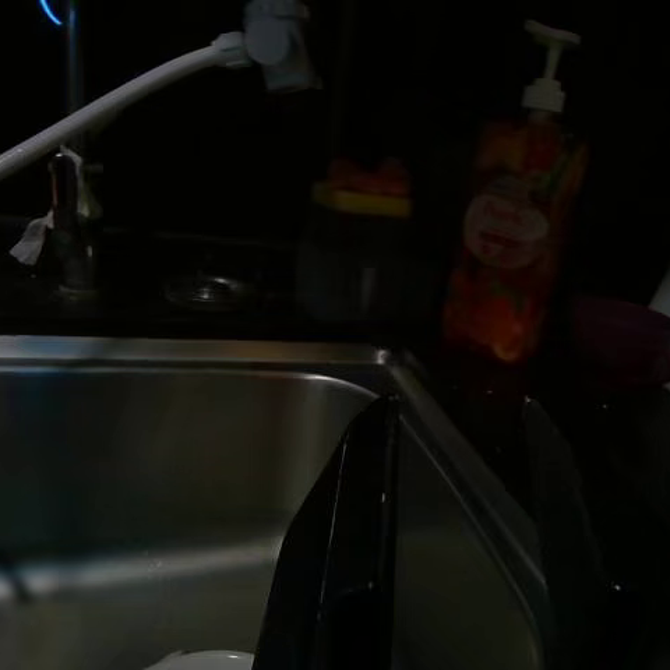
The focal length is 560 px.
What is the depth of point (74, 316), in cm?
44.1
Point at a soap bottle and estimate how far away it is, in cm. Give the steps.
Position in the image: (529, 161)
Endpoints: (480, 350), (566, 31)
Size in the image = √((566 - 480)² + (350 - 31)²) = 330 px
Real size ≈ 26.8 cm
Depth = focal length × real size / size in the image = 560 × 26.8 / 330 = 45.5 cm
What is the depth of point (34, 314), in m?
0.431
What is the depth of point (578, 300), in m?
0.524
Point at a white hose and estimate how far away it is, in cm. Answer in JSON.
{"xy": [179, 69], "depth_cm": 33.7}
